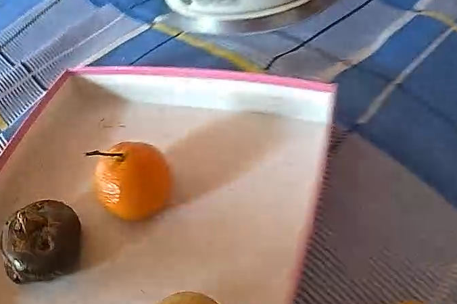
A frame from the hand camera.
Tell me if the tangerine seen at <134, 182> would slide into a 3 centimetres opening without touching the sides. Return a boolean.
false
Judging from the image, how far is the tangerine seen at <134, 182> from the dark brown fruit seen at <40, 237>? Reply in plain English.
roughly 5.7 centimetres
